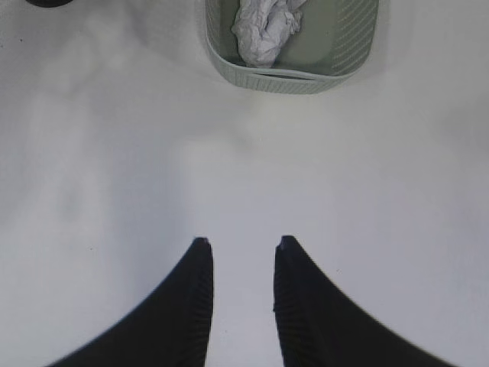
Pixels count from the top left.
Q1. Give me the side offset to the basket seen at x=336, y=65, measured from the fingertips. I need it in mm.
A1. 105 millimeters right, approximately.

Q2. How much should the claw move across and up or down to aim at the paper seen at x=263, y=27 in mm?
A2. You'd go 27 millimeters right and 47 millimeters up.

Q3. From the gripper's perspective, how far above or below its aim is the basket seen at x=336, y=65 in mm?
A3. Around 9 millimeters up, I think.

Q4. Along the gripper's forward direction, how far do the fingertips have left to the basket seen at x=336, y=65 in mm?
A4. Around 305 millimeters to go.

